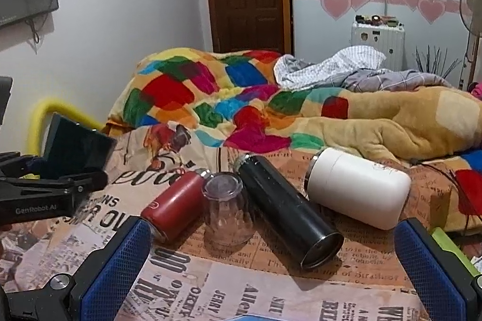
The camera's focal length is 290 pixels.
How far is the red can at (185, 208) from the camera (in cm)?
41.2
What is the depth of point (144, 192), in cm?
48.6
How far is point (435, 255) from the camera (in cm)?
8.3
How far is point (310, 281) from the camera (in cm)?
32.2
